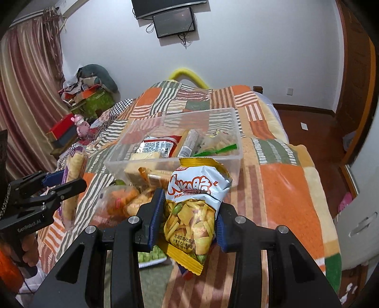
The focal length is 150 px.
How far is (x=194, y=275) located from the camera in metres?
0.137

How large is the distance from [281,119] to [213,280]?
1.670 m

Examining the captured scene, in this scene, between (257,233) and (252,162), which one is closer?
(257,233)

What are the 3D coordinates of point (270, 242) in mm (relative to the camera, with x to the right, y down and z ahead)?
(46, 46, 59)

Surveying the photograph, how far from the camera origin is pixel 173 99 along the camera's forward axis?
28.41 inches

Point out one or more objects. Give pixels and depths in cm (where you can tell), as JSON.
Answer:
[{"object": "mounted dark screen", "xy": [176, 21]}, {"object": "tube-like wrapped stick", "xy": [188, 141], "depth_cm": 30.4}, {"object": "red-and-white packet", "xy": [157, 146], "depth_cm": 32.4}, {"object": "green strip", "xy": [226, 150], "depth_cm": 23.0}, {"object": "green pea snack bag", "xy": [151, 257], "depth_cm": 15.4}, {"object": "clear rectangular plastic bin", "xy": [233, 140]}]

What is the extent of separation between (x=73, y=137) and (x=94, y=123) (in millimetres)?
235

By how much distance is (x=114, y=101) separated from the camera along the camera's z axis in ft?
5.720

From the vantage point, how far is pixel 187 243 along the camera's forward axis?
78 millimetres

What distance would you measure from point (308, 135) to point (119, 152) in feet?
5.217

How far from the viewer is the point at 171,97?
75.8cm

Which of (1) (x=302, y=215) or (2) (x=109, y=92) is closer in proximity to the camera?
(1) (x=302, y=215)

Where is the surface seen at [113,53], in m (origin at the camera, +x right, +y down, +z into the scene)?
(-0.847, -1.239, 1.254)

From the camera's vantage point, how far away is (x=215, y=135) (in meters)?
0.263

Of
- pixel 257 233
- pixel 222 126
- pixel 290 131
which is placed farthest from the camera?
pixel 290 131

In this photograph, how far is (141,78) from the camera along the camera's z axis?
149.6 centimetres

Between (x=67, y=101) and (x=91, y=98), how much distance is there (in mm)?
439

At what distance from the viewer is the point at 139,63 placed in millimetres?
1358
